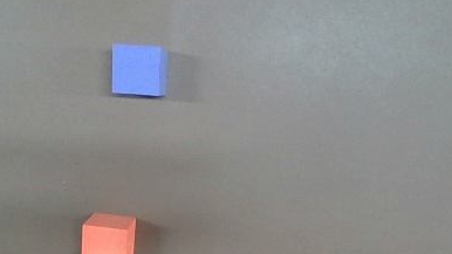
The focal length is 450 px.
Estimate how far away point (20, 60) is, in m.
0.628
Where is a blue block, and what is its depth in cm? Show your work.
Location: (141, 67)
Opposite edges: (112, 68), (166, 72)
Span in pixels = √((166 − 112)² + (72 − 68)²) = 54 px
Physical span ≈ 6.7 cm
Distance from the camera = focal length × physical span / span in pixels = 450 × 6.7 / 54 = 55.8 cm
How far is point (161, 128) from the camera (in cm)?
64.3
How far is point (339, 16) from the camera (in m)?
0.597
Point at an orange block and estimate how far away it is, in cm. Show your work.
Location: (107, 232)
Opposite edges: (82, 239), (134, 243)
Span in pixels = √((134 − 82)² + (243 − 239)²) = 52 px
Physical span ≈ 7.0 cm
Distance from the camera = focal length × physical span / span in pixels = 450 × 7.0 / 52 = 60.6 cm
